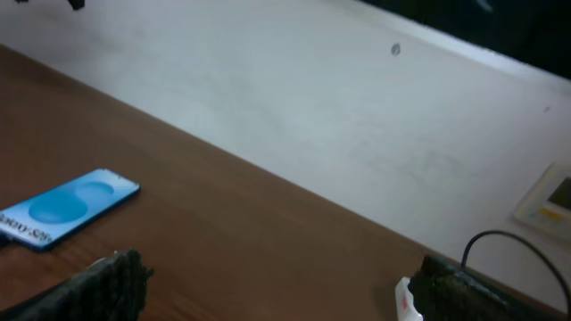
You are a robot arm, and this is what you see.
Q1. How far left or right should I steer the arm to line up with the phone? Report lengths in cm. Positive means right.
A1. -26.7

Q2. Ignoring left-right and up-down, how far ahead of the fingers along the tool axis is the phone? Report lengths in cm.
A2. 19.4

